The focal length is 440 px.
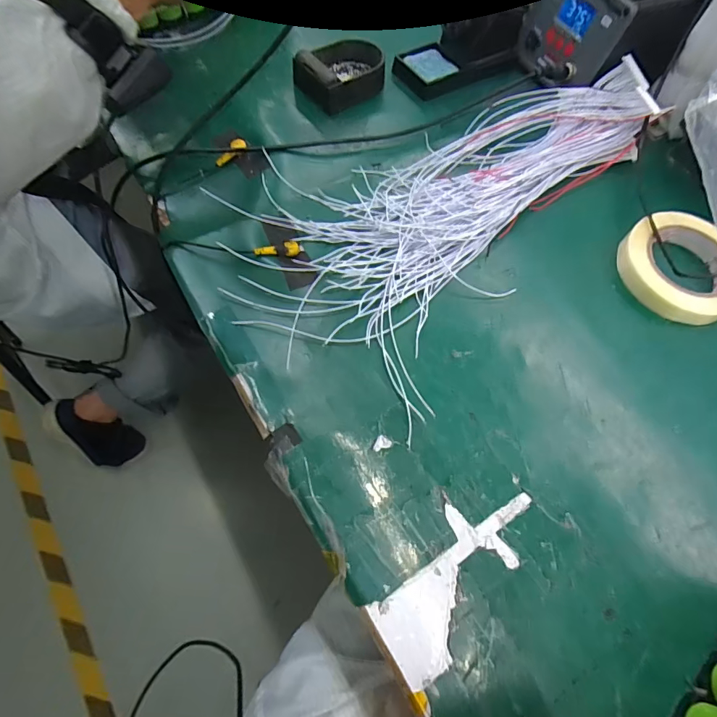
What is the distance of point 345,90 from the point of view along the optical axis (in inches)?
19.33

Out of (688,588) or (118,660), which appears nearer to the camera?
(688,588)

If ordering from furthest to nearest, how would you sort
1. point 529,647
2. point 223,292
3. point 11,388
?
point 11,388, point 223,292, point 529,647

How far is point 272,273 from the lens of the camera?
39.8 cm

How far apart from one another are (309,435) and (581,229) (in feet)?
1.157

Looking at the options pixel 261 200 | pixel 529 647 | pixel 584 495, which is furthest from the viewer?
pixel 261 200

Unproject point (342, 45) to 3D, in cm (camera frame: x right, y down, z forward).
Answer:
(-1.9, -37.3, 52.0)

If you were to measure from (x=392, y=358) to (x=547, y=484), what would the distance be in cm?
15.7

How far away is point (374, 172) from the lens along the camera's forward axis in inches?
17.85

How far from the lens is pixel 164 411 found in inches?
37.90

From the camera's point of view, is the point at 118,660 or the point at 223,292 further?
the point at 118,660

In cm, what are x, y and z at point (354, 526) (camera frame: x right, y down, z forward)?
(-0.3, 12.1, 31.4)

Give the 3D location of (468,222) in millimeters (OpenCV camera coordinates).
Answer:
(108, -132, 424)

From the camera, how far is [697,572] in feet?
1.038

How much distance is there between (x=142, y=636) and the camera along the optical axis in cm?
90.1

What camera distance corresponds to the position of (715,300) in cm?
40.1

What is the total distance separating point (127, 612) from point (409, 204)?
39.28 inches

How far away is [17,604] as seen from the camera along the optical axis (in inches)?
53.54

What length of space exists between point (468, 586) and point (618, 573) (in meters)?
0.112

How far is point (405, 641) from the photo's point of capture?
0.289 meters

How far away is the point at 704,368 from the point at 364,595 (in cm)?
36.0

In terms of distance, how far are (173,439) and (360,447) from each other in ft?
2.671

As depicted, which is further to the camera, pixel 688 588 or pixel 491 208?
pixel 491 208
